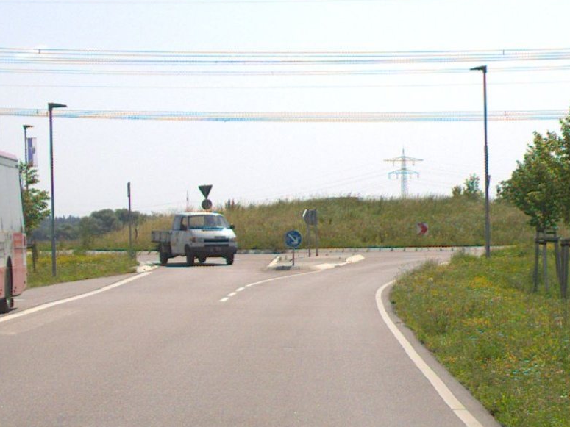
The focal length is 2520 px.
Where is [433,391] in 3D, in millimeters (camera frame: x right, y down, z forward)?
(1358, 1612, 22937)

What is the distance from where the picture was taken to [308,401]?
21.3 meters

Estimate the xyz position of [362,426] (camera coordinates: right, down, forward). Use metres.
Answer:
(0.59, 1.60, 18.93)

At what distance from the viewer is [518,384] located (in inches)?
885

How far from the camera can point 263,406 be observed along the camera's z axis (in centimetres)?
2090

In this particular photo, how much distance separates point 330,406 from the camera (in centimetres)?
2105

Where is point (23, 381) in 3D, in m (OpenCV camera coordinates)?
(-2.51, 1.60, 24.18)

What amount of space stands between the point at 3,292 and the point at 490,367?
16763 mm

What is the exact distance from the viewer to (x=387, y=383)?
78.5ft

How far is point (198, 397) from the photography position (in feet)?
71.8

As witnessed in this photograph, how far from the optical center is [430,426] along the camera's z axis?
1897 cm

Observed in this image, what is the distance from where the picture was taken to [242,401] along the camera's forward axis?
837 inches

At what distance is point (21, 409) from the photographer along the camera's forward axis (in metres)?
20.1
